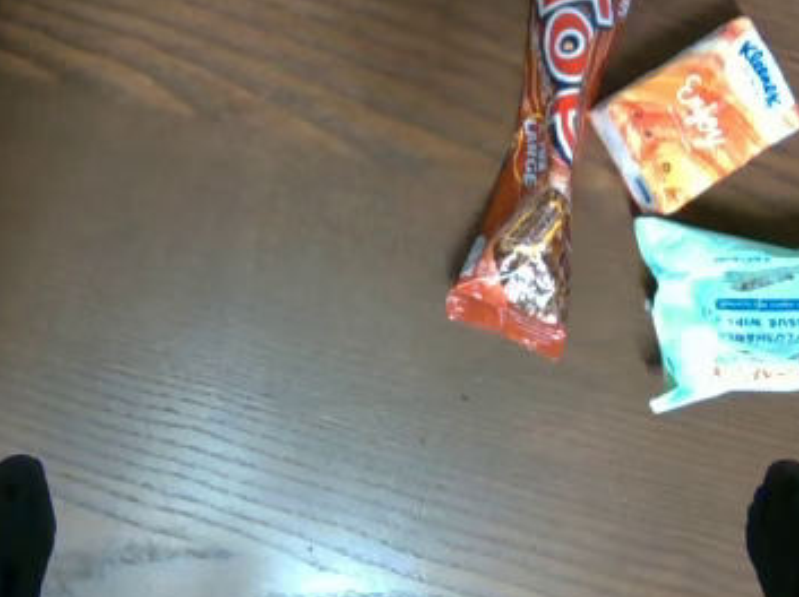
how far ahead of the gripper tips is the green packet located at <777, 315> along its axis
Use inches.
approximately 6.9 in
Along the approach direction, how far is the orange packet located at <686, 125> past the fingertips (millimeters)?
approximately 217 mm
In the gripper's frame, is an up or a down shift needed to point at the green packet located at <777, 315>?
down
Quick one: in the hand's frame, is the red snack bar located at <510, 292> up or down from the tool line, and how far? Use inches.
3.1 in down
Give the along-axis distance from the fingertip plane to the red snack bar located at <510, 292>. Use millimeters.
approximately 190 mm
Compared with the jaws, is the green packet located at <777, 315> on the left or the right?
right
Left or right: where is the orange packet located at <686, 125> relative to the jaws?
right
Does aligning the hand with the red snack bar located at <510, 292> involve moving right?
yes
